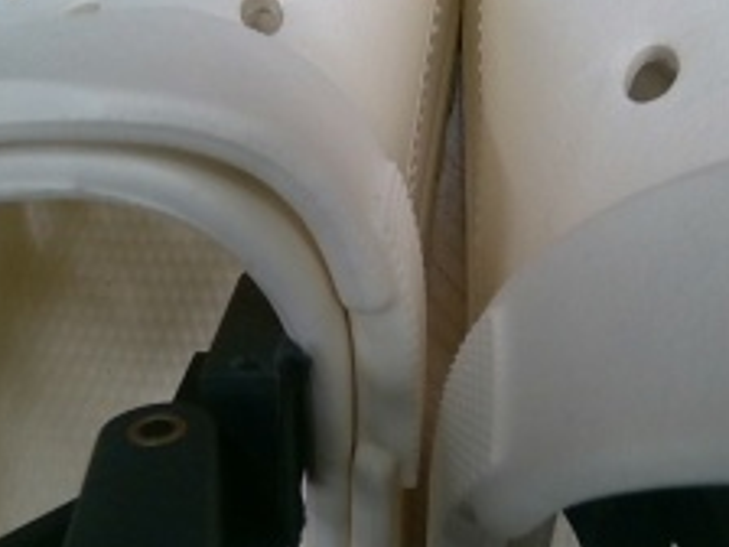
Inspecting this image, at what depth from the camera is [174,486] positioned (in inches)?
2.45

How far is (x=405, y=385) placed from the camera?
80mm

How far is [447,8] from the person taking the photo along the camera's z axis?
12.7 centimetres

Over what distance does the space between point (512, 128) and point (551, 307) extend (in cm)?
3.6

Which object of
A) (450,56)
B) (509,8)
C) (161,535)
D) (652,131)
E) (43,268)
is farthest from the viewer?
(43,268)

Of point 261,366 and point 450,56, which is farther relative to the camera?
point 450,56

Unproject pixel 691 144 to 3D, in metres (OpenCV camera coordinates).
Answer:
(0.036, -0.014, 0.077)

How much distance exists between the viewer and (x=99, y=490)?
0.061m

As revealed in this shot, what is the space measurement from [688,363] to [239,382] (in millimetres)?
42

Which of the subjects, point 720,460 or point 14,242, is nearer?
point 720,460

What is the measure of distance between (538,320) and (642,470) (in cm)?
1.7

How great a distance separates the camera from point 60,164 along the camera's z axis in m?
0.069

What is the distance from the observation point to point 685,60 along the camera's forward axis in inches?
3.26

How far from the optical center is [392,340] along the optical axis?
77 mm

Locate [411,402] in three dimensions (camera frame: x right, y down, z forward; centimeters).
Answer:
(0.5, 1.5, 8.2)

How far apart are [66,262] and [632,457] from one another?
12.7 centimetres

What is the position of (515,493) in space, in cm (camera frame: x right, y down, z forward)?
(1.5, 2.2, 7.0)

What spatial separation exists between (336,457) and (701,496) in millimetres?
38

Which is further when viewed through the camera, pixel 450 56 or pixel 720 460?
pixel 450 56

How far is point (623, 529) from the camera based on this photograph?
7.4 centimetres

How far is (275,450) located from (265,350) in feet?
0.034

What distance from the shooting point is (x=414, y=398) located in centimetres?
8.2

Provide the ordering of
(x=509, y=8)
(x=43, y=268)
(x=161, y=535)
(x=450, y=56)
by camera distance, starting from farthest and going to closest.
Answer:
(x=43, y=268) → (x=450, y=56) → (x=509, y=8) → (x=161, y=535)
